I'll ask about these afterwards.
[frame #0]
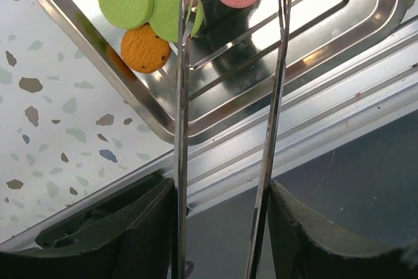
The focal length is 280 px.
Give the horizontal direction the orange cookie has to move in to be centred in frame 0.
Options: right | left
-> right
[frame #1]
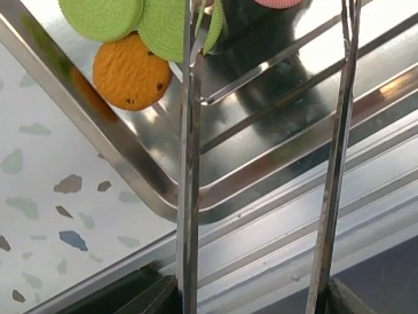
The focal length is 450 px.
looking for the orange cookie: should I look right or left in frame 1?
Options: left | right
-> left
